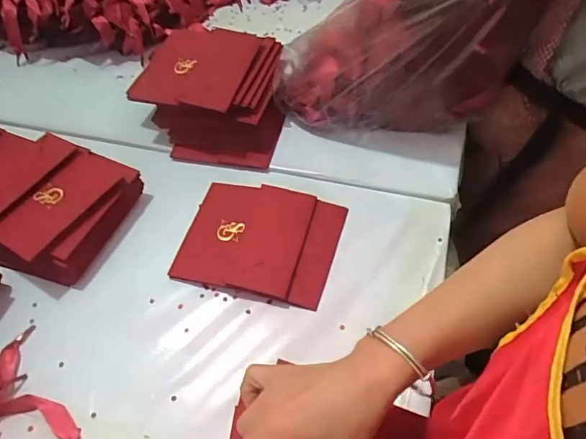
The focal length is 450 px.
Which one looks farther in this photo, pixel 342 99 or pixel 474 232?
pixel 474 232

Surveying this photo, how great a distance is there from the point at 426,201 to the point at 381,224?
65mm

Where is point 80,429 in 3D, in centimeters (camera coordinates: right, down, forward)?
(-19.9, 19.7, 42.6)

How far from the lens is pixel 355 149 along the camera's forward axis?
0.606 m

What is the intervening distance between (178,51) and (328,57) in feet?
0.749

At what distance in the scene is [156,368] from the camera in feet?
1.510

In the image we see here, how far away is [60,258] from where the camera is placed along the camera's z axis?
48.8 cm

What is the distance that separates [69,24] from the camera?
71.0cm

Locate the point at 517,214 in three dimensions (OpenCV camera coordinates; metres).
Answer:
(0.323, -0.007, 0.655)

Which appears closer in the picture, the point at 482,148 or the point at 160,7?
the point at 482,148

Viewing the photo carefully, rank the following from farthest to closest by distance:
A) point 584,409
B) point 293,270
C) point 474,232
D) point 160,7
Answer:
point 160,7
point 474,232
point 293,270
point 584,409

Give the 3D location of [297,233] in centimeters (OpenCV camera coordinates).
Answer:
(0.5, 1.6, 52.6)

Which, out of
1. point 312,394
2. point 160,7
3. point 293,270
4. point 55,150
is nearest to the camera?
point 312,394

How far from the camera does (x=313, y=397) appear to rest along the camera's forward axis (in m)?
0.289

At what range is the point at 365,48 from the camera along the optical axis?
50.0 cm

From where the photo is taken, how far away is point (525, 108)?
0.581m

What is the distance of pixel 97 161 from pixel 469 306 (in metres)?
0.457

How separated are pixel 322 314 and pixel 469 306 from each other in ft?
0.626

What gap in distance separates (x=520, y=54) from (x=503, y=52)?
2.4 cm

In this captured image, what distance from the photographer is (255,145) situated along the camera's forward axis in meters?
0.631

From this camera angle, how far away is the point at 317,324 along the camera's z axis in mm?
469

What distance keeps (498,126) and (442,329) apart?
39.4cm
